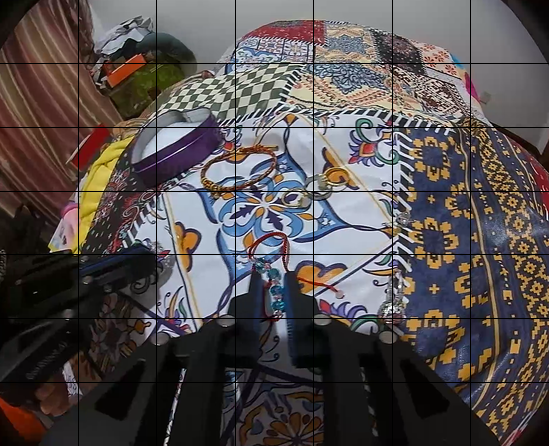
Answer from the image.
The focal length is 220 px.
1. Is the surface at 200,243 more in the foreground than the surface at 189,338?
No
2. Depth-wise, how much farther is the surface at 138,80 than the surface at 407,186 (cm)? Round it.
Around 82cm
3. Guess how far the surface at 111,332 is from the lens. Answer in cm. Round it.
Around 11cm
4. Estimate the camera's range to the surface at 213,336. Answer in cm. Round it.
Around 7cm
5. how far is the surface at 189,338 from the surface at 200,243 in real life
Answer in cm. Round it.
Around 9cm
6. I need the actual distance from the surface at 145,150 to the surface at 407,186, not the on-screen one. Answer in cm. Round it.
Around 26cm
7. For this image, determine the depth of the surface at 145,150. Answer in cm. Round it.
Around 20cm
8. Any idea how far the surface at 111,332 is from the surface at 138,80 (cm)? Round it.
Around 152cm
